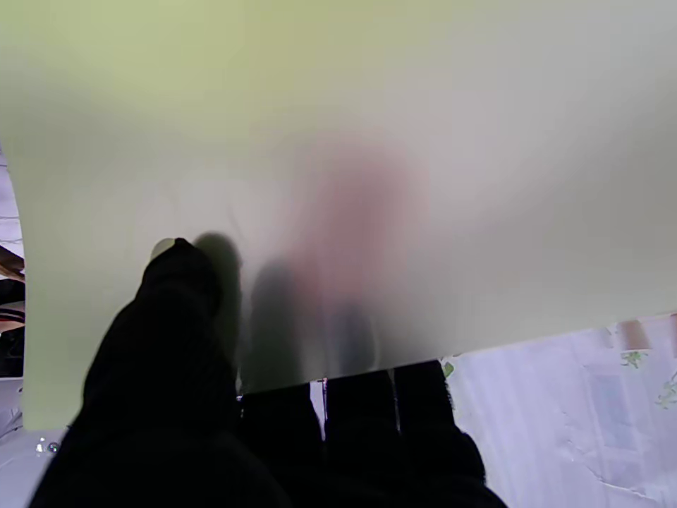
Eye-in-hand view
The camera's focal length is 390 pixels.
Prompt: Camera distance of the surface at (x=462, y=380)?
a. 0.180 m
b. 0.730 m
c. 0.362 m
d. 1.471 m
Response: b. 0.730 m

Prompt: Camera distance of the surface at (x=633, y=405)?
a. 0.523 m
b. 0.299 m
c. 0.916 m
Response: a. 0.523 m

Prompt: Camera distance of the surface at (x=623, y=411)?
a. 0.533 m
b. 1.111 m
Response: a. 0.533 m

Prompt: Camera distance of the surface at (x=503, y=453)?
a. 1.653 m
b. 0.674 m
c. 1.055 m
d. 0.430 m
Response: b. 0.674 m

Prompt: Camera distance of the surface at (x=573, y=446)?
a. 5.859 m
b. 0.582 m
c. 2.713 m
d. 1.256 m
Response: b. 0.582 m

